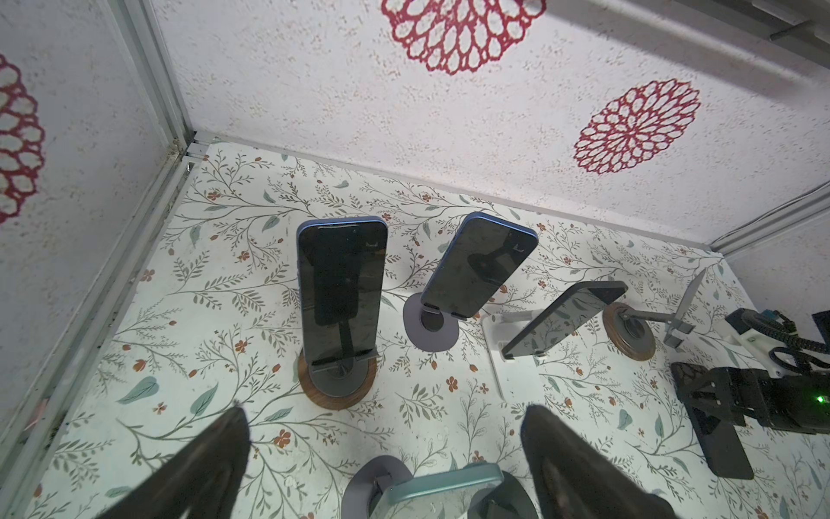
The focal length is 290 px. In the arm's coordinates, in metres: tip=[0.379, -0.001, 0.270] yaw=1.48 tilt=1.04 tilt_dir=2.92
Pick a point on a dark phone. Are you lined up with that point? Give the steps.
Dark phone: pixel (342, 288)
Going straight down, the gripper lands at: (332, 444)
Gap right in the image ≈ -0.012 m (measured in the arm's xy plane; from this camera angle, the point appears right of the landing spot)
Gap up in the image ≈ 0.102 m
Image right, in the arm's axes = (cos(yaw), sin(yaw)) = (cos(1.48), sin(1.48)) = (0.091, 0.996)
Image up, in the arm's axes = (-sin(yaw), cos(yaw)) = (-0.996, 0.091)
Move = gap right * image right + gap up * image up = -0.012 * (0.091, 0.996) + 0.102 * (-0.996, 0.091) = (-0.103, -0.003) m
Goal = tip + move = (0.379, -0.001) + (-0.103, -0.003) = (0.276, -0.004) m
Length of the move = sqrt((-0.103)^2 + (-0.003)^2) = 0.103 m
Lined up (within 0.02 m)? 0.103 >= 0.02, so no
